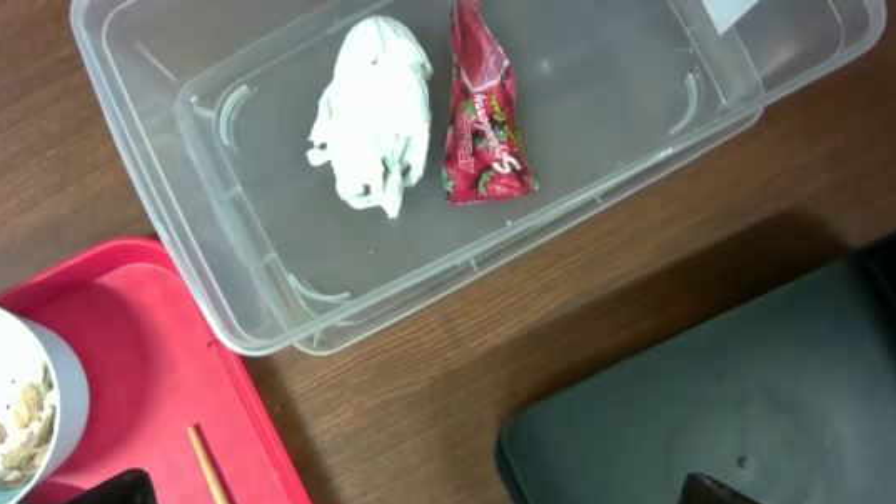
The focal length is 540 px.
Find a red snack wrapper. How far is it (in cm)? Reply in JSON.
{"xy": [484, 167], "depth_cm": 31.0}
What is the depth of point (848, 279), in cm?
31.8
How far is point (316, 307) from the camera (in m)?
0.322
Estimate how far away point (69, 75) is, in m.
0.342
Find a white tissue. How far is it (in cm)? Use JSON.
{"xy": [374, 114], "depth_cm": 30.1}
